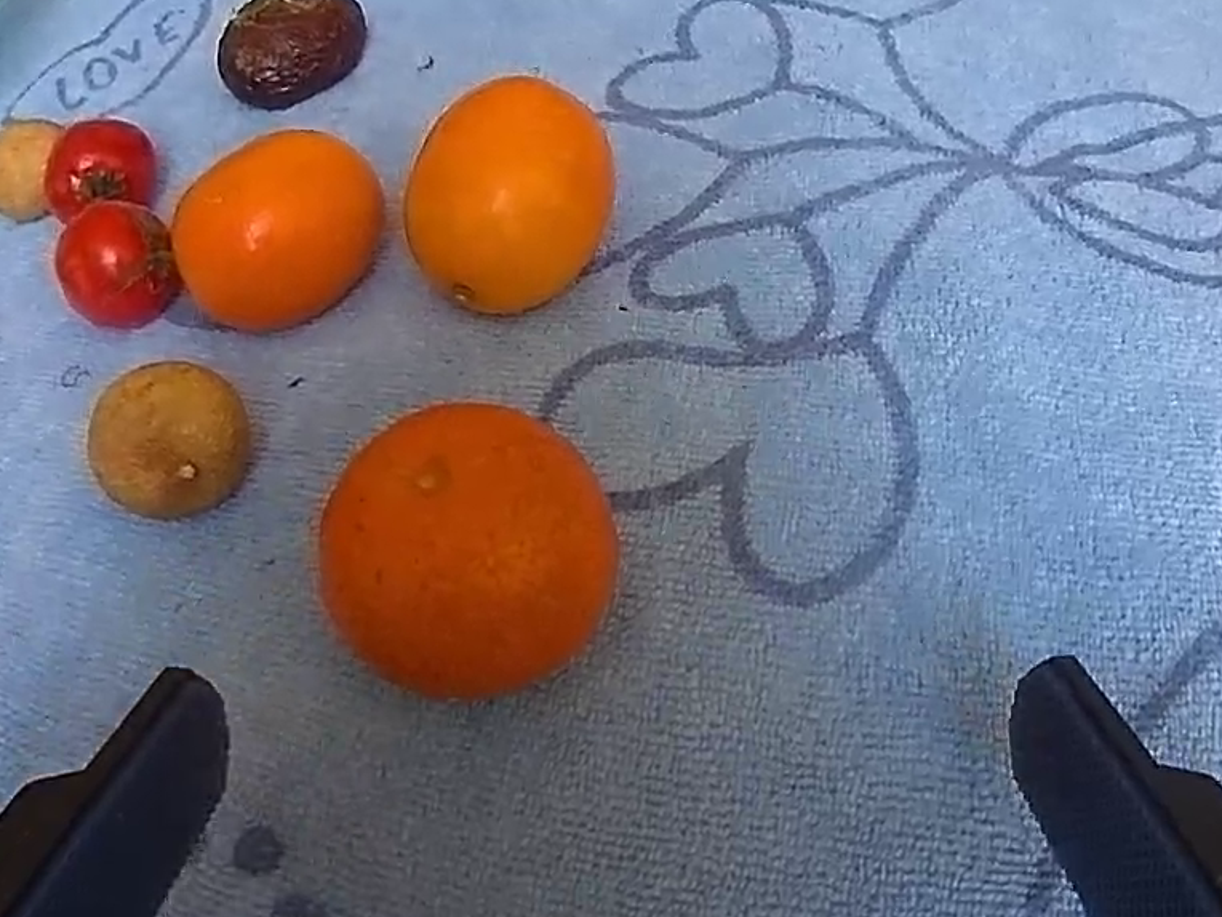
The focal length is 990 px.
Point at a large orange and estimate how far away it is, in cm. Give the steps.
Pixel: (515, 176)
Edges: (444, 293), (573, 100)
Size in the image = √((573 − 444)² + (293 − 100)²) = 232 px
Real size ≈ 4.1 cm
Depth = focal length × real size ÷ size in the image = 990 × 4.1 ÷ 232 = 17.5 cm
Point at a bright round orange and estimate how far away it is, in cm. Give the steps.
Pixel: (463, 538)
Edges: (319, 550), (616, 550)
Size in the image = 616 − 319 = 297 px
Real size ≈ 3.8 cm
Depth = focal length × real size ÷ size in the image = 990 × 3.8 ÷ 297 = 12.7 cm
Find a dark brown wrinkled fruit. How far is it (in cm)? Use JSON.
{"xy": [285, 47], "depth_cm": 22.8}
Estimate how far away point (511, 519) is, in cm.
11.8
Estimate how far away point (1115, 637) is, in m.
0.126
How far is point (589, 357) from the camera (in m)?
0.172
